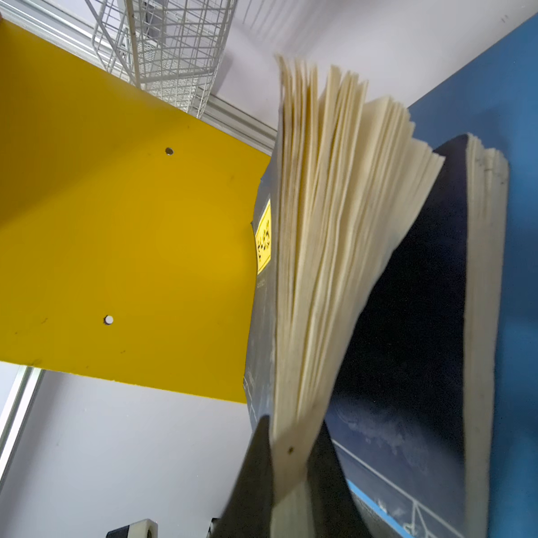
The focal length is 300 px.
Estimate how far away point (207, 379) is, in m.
0.234
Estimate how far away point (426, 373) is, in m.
0.110
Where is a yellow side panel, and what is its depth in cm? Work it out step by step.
Pixel: (63, 210)
Endpoints: (43, 368), (96, 67)
Size in the image = sqrt((96 - 43)^2 + (368 - 67)^2) = 306 px
True size: about 20.4 cm
Distance = focal length * true size / size in the image = 300 * 20.4 / 306 = 20.0 cm
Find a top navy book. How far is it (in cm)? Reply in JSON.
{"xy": [323, 233], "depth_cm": 8.3}
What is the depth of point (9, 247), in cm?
19.4
